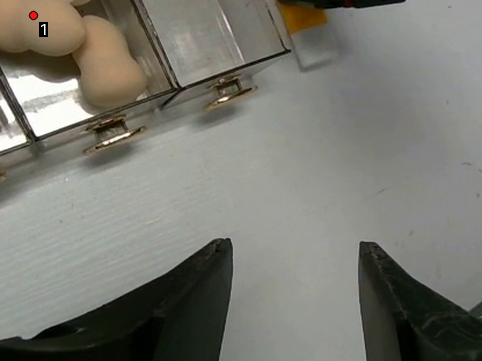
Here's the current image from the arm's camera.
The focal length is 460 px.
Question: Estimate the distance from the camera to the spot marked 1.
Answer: 9.5 inches.

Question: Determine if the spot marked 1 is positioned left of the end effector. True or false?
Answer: True.

